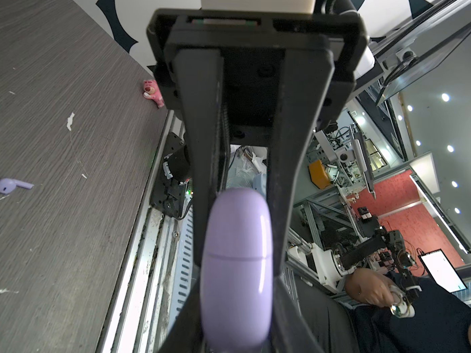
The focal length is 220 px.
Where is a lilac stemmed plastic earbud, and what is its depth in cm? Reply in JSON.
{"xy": [6, 185], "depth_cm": 25.0}
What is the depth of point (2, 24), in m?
0.33
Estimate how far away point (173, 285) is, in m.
0.37
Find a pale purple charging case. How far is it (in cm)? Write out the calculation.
Location: (245, 256)
Opposite edges: (200, 272), (272, 272)
Apparent size = 272 - 200 = 72 px
True size ≈ 2.1 cm
Distance from the camera = focal length × true size / apparent size = 220 × 2.1 / 72 = 6.4 cm
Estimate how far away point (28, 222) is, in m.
0.26
